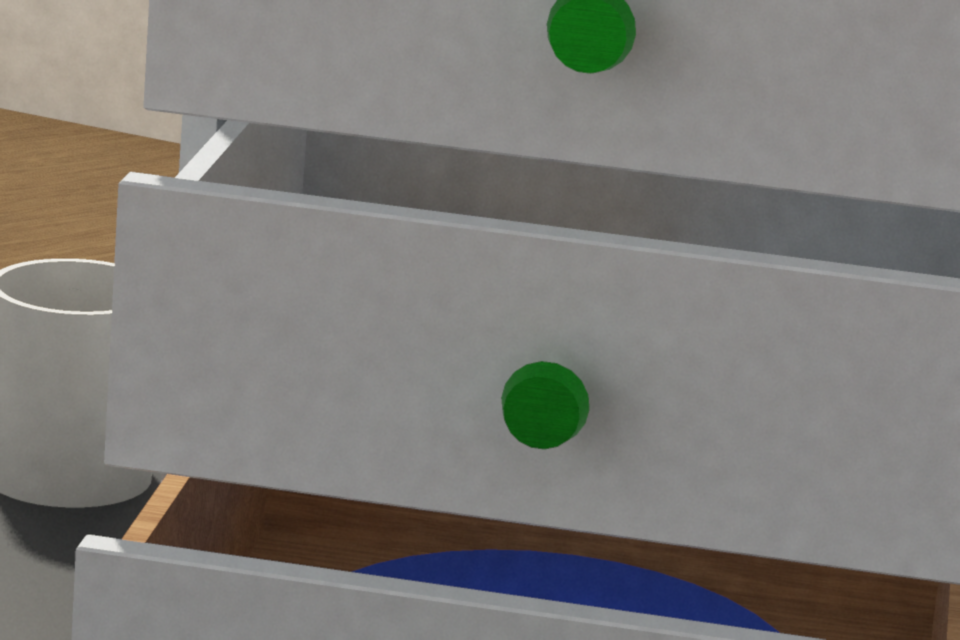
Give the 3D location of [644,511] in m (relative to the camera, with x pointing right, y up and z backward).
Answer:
(0.053, -0.061, -1.055)

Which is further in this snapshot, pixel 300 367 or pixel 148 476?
pixel 148 476

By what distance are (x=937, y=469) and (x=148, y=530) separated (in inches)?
10.67

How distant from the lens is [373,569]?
1265 millimetres

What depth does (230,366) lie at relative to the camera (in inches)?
41.81

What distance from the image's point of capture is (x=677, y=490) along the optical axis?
105.1 cm

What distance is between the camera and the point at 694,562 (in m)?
1.304

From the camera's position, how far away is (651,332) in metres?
1.036

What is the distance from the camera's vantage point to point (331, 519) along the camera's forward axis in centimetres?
132.3

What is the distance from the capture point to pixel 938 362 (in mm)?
1024

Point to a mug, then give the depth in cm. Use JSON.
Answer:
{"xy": [58, 385], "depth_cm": 135.7}

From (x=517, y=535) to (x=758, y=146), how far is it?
1.033 ft

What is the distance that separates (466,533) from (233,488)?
4.34 inches

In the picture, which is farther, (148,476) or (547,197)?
(148,476)

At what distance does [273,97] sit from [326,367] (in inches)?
3.48

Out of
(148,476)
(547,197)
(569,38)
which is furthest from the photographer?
(148,476)

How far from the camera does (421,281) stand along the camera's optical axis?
1043mm

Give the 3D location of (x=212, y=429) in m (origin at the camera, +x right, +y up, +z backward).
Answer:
(-0.087, -0.036, -1.070)
